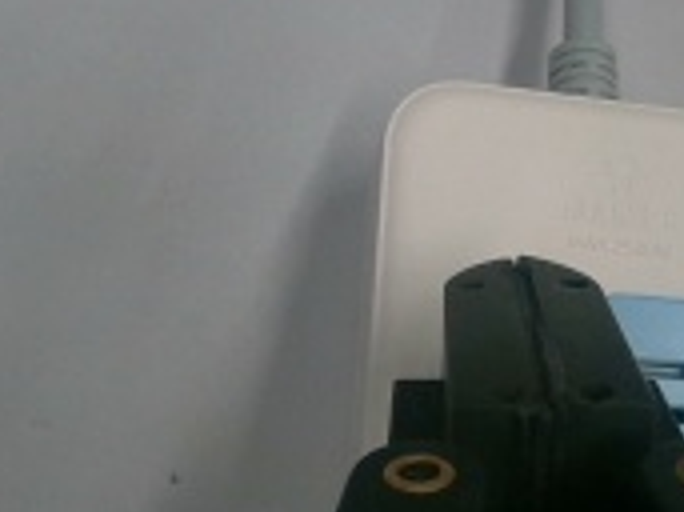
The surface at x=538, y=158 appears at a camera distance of thirteen centimetres.
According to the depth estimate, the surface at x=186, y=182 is sixteen centimetres from the camera.
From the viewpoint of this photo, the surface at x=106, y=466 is fourteen centimetres away.
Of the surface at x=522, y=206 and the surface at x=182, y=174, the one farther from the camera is the surface at x=182, y=174.
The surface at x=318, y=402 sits fourteen centimetres from the camera.
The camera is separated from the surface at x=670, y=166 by thirteen centimetres.
